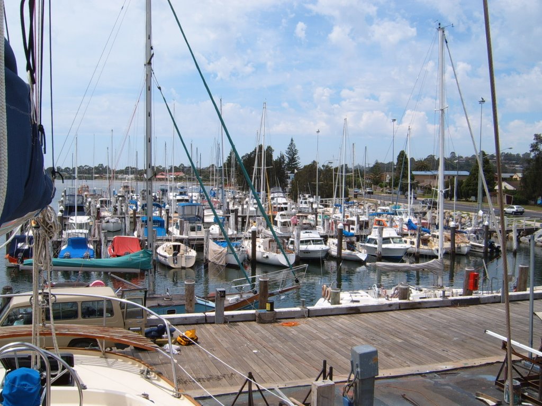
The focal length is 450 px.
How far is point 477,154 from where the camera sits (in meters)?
14.1

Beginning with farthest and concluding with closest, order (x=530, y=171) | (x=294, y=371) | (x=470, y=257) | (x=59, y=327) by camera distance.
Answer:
(x=530, y=171) > (x=470, y=257) > (x=294, y=371) > (x=59, y=327)

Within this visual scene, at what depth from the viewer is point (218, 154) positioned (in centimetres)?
5800

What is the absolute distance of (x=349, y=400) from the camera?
7.16 m

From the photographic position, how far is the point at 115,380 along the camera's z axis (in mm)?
6062

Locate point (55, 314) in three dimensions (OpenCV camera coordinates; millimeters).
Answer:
(-4722, 2451, 9945)

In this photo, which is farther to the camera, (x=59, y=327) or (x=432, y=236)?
(x=432, y=236)

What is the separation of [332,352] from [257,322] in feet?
8.88

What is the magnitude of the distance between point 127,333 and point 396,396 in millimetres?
5151

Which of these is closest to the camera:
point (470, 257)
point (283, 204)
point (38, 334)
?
point (38, 334)

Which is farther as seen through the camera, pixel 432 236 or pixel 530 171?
pixel 530 171

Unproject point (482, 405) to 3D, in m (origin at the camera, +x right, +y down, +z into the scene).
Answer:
(3.87, 3.71, 8.30)

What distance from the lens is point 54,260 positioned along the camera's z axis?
23.9m

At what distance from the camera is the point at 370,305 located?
14344 mm

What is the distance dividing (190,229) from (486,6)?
1551 inches

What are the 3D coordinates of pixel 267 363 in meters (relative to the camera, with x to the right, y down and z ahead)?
(-0.09, 3.57, 10.09)

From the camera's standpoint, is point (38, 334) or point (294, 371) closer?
point (38, 334)

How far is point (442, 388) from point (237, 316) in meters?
5.87

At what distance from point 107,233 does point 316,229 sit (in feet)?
69.8

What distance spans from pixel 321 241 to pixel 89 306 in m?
29.6

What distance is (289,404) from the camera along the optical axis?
557 centimetres

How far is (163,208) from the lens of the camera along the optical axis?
6044 centimetres

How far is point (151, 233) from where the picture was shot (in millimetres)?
15250
